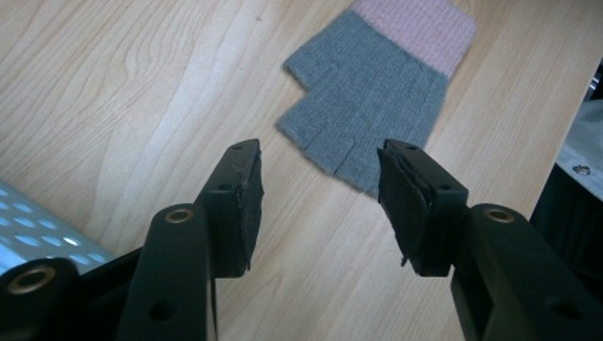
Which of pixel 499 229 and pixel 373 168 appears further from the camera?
pixel 373 168

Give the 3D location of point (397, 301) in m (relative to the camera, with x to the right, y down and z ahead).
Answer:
(0.059, 0.082, 0.191)

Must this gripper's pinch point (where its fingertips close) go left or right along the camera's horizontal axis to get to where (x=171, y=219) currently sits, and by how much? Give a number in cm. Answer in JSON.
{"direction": "left", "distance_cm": 3.7}

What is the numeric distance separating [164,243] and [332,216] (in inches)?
5.44

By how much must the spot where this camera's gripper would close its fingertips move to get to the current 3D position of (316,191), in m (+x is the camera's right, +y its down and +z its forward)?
(0.005, 0.018, 0.090)

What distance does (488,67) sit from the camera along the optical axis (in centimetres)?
23.3

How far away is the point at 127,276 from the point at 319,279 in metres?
0.134

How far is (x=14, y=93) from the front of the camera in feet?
0.611

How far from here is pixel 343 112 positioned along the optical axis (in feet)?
0.669

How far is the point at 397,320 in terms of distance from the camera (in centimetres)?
18.9

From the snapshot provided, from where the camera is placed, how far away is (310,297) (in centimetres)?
18.5

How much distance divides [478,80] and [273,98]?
154mm

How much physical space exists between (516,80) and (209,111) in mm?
229

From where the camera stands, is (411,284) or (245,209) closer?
(245,209)

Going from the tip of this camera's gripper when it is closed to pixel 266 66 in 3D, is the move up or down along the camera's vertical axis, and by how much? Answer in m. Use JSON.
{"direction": "up", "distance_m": 0.066}

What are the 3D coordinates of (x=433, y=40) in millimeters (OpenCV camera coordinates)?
(96, -95, 224)

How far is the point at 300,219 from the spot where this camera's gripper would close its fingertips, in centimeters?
9.2

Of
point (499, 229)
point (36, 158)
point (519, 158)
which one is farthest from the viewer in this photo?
point (519, 158)

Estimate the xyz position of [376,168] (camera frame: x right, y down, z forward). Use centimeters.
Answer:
(4.8, -0.2, 20.0)

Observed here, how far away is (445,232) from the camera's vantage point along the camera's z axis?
77 millimetres

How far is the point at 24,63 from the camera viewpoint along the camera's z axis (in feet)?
0.624

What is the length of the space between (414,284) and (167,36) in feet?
0.751

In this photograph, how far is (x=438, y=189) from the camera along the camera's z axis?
0.246 feet

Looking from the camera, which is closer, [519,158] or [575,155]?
[519,158]

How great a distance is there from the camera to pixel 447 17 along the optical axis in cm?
23.3

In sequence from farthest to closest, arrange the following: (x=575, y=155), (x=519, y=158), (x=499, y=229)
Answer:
(x=575, y=155) → (x=519, y=158) → (x=499, y=229)

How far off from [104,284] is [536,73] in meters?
0.301
